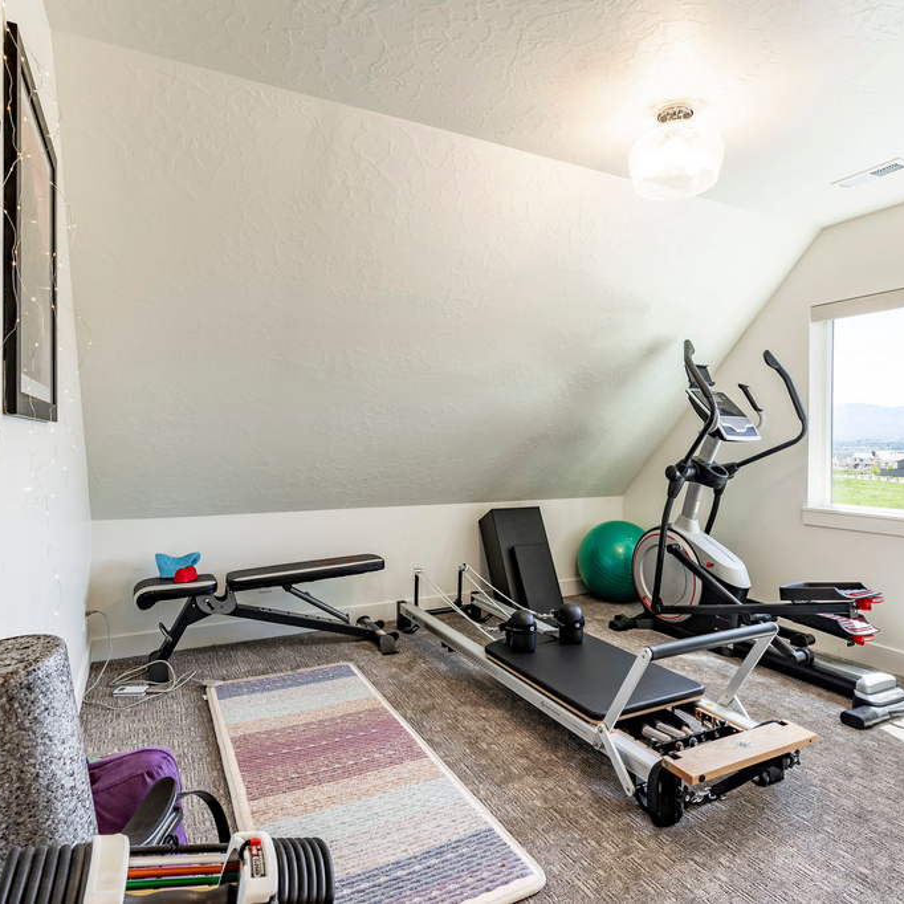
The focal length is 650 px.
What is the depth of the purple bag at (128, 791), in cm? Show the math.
Opposite edges: (92, 798), (180, 779)
Actual size ≈ 19.1 cm
Apparent size = √((180 - 92)² + (798 - 779)²) = 90 px
Depth = focal length × actual size / apparent size = 650 × 19.1 / 90 = 137.9 cm
